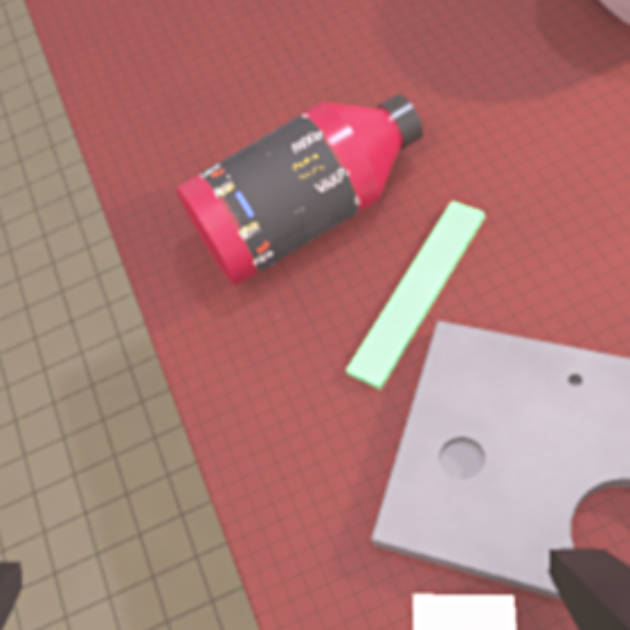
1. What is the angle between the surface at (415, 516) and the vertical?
About 90 degrees.
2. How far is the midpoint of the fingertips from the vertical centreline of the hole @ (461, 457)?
About 146 mm.
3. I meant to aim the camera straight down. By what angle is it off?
About 32 degrees.
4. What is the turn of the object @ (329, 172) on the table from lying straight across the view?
About 31 degrees.
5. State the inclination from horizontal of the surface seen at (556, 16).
About 0 degrees.
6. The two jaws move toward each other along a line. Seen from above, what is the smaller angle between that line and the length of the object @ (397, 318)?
About 56 degrees.
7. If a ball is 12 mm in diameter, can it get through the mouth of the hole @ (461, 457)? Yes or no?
Yes.
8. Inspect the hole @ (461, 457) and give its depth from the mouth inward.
About 6 mm.
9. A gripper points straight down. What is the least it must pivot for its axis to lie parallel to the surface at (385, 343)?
About 89 degrees.
